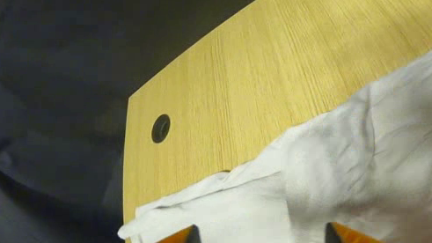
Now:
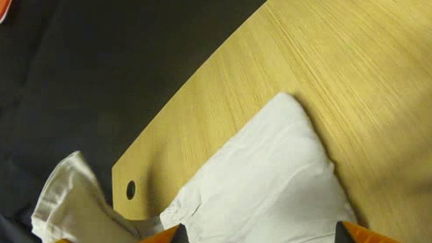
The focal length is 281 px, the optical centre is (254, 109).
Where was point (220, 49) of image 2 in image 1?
out of view
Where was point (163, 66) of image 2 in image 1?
out of view
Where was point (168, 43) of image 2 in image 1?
out of view
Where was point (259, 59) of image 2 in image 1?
out of view
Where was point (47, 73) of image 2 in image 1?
out of view
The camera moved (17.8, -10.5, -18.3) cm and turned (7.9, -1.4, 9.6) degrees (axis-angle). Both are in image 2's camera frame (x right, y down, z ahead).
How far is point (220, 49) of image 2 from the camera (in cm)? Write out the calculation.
Match in image 1: out of view, so can't triangulate
Depth ≈ 56.6 cm
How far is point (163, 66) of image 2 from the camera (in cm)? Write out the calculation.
Match in image 1: out of view, so can't triangulate
Depth ≈ 54.7 cm
